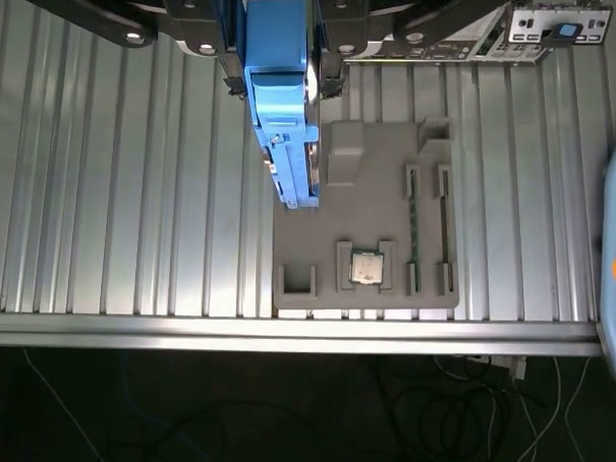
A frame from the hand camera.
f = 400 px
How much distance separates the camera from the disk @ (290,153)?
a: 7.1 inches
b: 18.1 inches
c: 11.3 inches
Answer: a
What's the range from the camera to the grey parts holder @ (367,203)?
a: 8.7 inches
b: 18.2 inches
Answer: b
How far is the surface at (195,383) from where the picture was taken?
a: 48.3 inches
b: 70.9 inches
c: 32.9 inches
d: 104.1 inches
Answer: a
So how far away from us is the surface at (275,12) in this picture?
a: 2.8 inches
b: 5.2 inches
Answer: b
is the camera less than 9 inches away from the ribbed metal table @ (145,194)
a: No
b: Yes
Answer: a
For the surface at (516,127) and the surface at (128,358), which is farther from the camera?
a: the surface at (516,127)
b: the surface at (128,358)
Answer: b
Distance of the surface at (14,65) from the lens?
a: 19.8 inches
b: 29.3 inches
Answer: a
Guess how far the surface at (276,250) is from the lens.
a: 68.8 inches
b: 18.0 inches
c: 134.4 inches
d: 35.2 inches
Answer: b
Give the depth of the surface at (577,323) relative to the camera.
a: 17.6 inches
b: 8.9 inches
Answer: a
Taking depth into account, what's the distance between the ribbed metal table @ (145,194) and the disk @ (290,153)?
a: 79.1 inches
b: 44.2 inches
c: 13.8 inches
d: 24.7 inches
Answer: c
